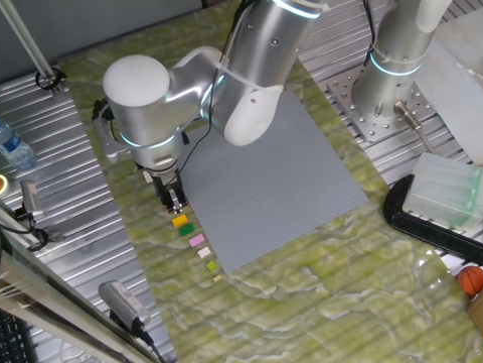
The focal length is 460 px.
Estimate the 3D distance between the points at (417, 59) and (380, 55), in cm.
8.1
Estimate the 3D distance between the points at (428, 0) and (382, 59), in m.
0.201
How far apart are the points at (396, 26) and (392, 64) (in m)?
0.098
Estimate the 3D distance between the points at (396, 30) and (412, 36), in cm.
3.4
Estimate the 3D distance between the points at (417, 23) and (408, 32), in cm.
3.3
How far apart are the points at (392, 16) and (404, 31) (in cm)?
4.0
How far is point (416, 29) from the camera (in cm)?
95.7
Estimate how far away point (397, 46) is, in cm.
100.9
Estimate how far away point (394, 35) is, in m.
0.993
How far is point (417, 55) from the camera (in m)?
1.035
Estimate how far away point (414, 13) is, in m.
0.920
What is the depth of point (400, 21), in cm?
96.1
